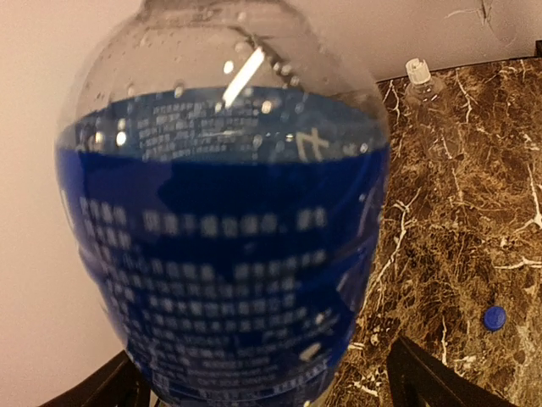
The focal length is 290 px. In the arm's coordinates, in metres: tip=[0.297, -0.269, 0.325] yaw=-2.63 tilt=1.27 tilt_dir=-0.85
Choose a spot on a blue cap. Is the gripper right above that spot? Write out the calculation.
Blue cap: pixel (495, 315)
Spot straight below the gripper: (413, 395)
Offset right in the picture: about 0.127 m
Offset up in the picture: about 0.058 m
Picture right, in the arm's axes = (cos(yaw), sin(yaw)) = (cos(-2.63), sin(-2.63)) = (-0.872, -0.490)
Picture up, in the arm's axes = (-sin(yaw), cos(yaw)) = (0.490, -0.872)
Move = offset right * picture right + offset up * picture up = 0.127 * (-0.872, -0.490) + 0.058 * (0.490, -0.872) = (-0.082, -0.113) m
Target = tip + move = (0.297, -0.269) + (-0.082, -0.113) = (0.215, -0.382) m
Length of the move = sqrt((-0.082)^2 + (-0.113)^2) = 0.140 m
Lined up (within 0.02 m)? 0.140 >= 0.02, so no
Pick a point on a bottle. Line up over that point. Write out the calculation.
Bottle: pixel (428, 99)
Spot straight below the gripper: (413, 395)
Offset right in the picture: about 0.170 m
Offset up in the picture: about 0.333 m
Picture right, in the arm's axes = (cos(yaw), sin(yaw)) = (cos(-2.63), sin(-2.63)) = (-0.872, -0.490)
Picture up, in the arm's axes = (-sin(yaw), cos(yaw)) = (0.490, -0.872)
Move = offset right * picture right + offset up * picture up = 0.170 * (-0.872, -0.490) + 0.333 * (0.490, -0.872) = (0.015, -0.374) m
Target = tip + move = (0.297, -0.269) + (0.015, -0.374) = (0.312, -0.643) m
Length of the move = sqrt(0.015^2 + (-0.374)^2) = 0.374 m
Already lined up (within 0.02 m)? 0.374 >= 0.02, so no
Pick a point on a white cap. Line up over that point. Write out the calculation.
White cap: pixel (418, 72)
Spot straight below the gripper: (413, 395)
Offset right in the picture: about 0.173 m
Offset up in the picture: about 0.342 m
Picture right, in the arm's axes = (cos(yaw), sin(yaw)) = (cos(-2.63), sin(-2.63)) = (-0.872, -0.490)
Picture up, in the arm's axes = (-sin(yaw), cos(yaw)) = (0.490, -0.872)
Move = offset right * picture right + offset up * picture up = 0.173 * (-0.872, -0.490) + 0.342 * (0.490, -0.872) = (0.017, -0.383) m
Target = tip + move = (0.297, -0.269) + (0.017, -0.383) = (0.314, -0.652) m
Length of the move = sqrt(0.017^2 + (-0.383)^2) = 0.383 m
Already lined up (within 0.02 m)? 0.383 >= 0.02, so no
